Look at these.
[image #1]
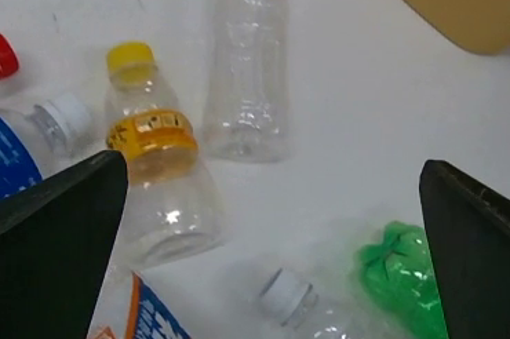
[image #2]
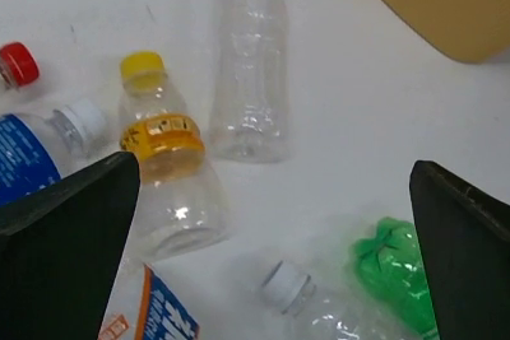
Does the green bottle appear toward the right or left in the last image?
Right

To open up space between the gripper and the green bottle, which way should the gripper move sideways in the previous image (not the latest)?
Left

